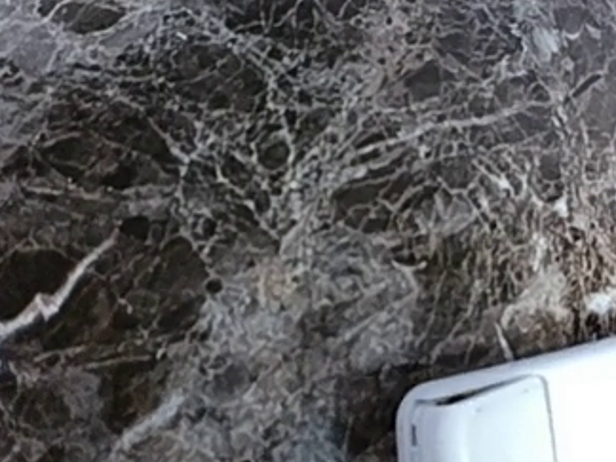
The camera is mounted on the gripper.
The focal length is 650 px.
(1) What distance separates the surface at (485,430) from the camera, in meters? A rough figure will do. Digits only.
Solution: 0.13
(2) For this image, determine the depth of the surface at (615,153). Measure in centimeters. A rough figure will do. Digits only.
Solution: 19
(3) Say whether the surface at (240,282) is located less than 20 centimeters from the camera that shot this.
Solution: yes
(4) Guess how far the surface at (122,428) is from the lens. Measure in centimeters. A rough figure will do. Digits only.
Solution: 13
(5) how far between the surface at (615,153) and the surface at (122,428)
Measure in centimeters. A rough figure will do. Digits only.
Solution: 16
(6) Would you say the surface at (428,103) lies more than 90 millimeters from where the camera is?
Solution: yes
